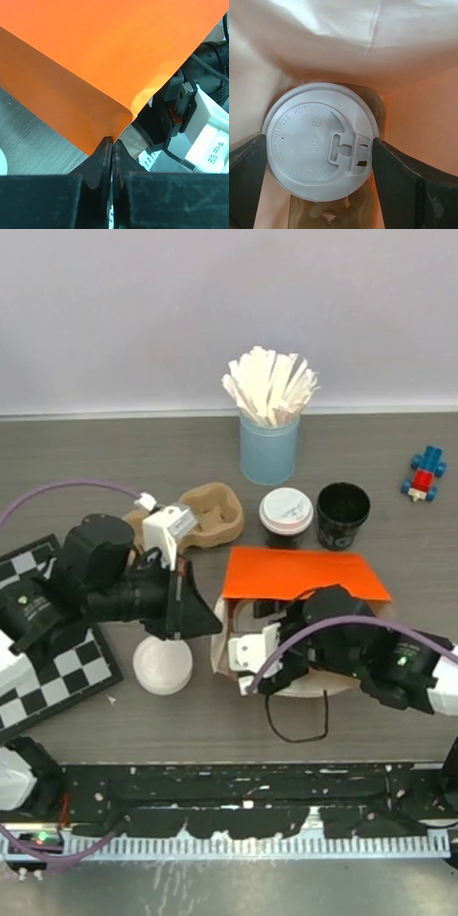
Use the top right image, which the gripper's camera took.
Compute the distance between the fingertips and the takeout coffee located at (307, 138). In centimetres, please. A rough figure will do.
Around 1 cm.
